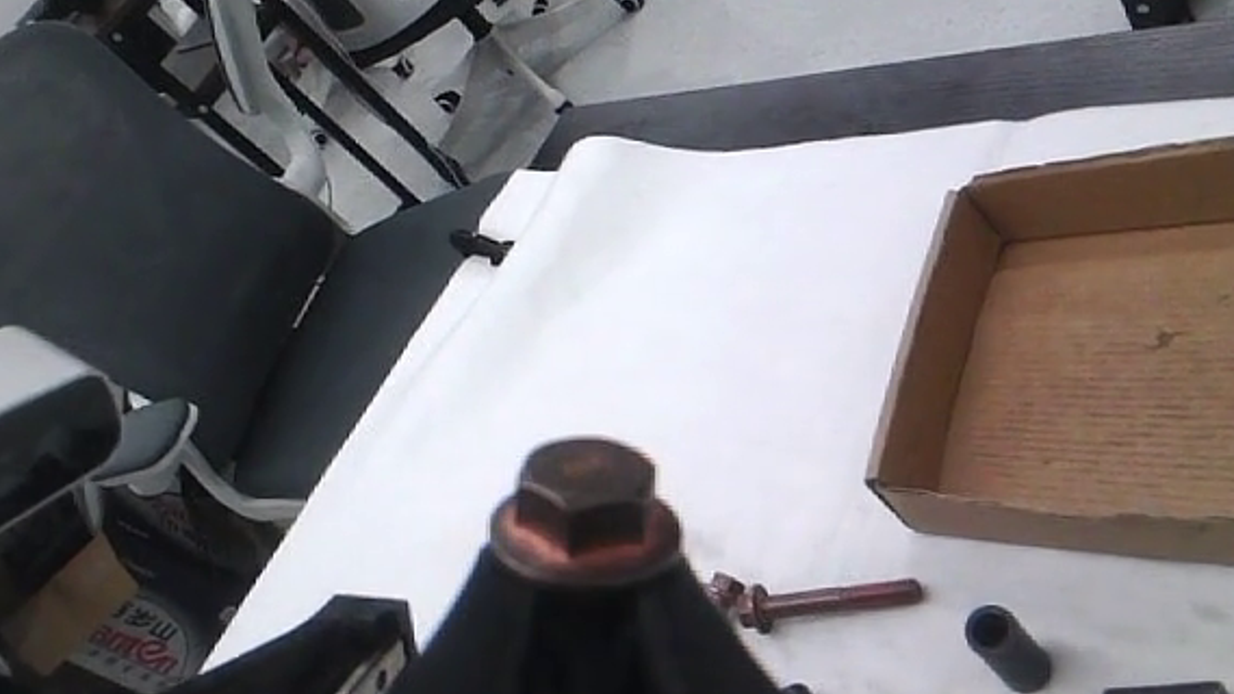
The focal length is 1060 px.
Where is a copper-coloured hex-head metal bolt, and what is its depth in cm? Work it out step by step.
Position in the image: (762, 608)
Edges: (738, 609), (913, 603)
Size in the image = sqrt((913 - 738)**2 + (609 - 603)**2) = 175 px
Real size ~ 7.0 cm
Distance from the camera = focal length * real size / size in the image = 1060 * 7.0 / 175 = 42.4 cm
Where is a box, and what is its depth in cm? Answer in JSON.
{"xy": [1085, 395], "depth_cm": 41.8}
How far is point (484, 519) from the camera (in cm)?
60.2
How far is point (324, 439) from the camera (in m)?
1.413
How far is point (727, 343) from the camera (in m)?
0.567
